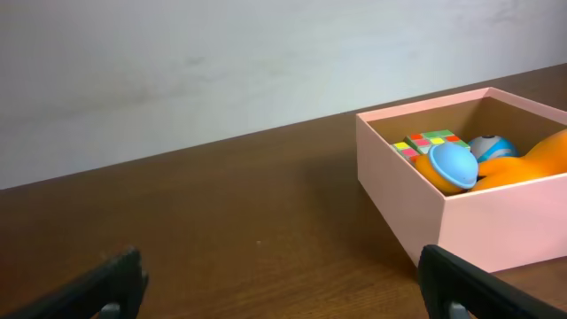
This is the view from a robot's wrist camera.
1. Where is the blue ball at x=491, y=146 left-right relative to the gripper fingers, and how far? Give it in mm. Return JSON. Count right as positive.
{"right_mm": 245}
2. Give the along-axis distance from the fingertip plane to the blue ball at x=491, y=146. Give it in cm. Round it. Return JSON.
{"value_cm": 24}
